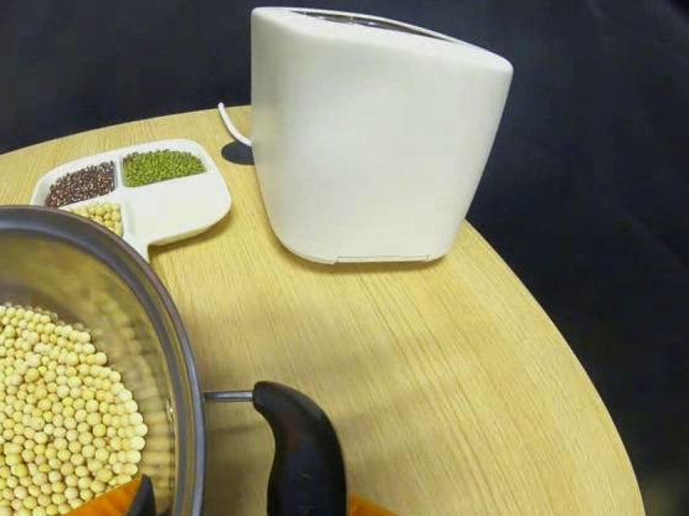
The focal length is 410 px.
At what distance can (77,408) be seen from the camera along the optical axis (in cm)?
13.4

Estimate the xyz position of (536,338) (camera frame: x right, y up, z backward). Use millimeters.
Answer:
(128, -50, -230)

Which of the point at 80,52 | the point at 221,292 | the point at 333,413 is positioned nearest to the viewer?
the point at 333,413

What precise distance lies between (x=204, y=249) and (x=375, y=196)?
0.114 m

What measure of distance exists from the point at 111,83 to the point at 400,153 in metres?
0.432

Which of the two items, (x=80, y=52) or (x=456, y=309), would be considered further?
(x=80, y=52)

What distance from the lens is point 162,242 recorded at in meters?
0.223

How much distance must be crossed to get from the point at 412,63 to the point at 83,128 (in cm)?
46.9

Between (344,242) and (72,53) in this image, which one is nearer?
(344,242)

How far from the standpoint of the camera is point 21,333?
0.493 feet

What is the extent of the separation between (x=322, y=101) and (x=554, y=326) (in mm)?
211

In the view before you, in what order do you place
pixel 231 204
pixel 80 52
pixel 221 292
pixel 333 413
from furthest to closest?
pixel 80 52 > pixel 231 204 > pixel 221 292 > pixel 333 413

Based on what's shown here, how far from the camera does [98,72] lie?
387mm

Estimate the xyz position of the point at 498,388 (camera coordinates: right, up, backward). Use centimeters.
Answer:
(8.9, -7.4, -19.5)

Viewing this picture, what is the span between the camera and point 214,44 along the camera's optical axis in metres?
0.435

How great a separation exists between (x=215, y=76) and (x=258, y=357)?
1.494 feet

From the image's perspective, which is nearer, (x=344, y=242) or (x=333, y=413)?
(x=333, y=413)

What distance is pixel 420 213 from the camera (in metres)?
0.219

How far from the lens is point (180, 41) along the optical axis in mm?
413

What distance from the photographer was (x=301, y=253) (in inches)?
8.84

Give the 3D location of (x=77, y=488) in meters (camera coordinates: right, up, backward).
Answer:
(-0.101, -0.105, -0.106)

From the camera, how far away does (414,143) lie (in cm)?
18.6

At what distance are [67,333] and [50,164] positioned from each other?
0.287m
